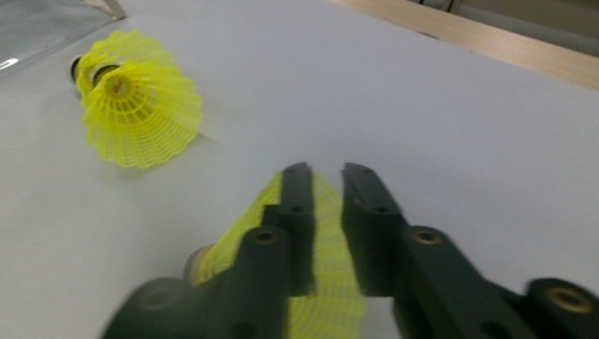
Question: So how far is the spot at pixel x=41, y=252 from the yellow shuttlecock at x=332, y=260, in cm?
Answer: Around 15.1 cm, point to point.

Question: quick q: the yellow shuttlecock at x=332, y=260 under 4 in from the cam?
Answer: no

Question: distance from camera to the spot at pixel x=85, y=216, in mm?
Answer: Close to 171 mm.

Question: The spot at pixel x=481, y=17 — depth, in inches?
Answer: 49.6 in from the camera.

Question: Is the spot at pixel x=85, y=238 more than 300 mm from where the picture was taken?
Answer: no

